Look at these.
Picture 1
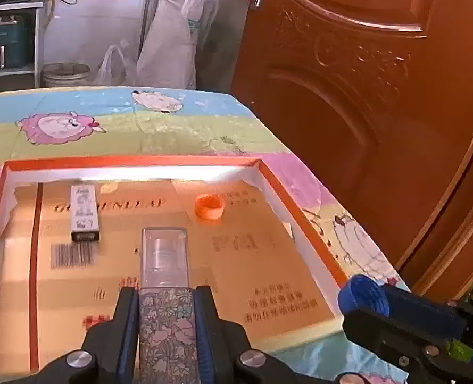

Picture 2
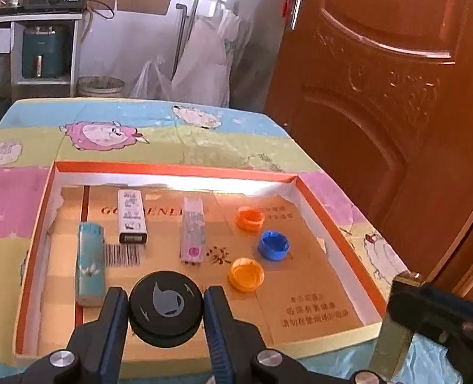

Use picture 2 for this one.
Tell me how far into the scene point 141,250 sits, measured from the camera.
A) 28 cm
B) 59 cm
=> A
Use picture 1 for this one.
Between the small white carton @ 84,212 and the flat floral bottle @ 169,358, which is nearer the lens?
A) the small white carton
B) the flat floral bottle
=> B
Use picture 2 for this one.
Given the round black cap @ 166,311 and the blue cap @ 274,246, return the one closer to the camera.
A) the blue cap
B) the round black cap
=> B
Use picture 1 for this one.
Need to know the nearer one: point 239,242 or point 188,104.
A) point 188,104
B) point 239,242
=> B
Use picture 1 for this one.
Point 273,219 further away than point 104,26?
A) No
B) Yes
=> A
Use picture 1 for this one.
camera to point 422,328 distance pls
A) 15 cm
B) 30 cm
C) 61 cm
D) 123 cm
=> A
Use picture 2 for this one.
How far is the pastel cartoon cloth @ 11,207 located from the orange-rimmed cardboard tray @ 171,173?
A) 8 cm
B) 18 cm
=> B
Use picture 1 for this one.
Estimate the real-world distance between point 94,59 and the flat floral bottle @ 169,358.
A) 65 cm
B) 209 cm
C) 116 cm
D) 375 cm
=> B
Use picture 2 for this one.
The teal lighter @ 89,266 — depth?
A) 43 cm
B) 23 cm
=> B
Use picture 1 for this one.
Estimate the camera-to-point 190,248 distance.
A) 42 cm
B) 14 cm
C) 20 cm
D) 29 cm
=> D
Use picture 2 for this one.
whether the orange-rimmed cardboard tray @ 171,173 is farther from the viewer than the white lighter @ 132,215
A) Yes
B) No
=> A
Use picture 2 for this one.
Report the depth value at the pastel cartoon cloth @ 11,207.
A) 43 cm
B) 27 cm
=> B
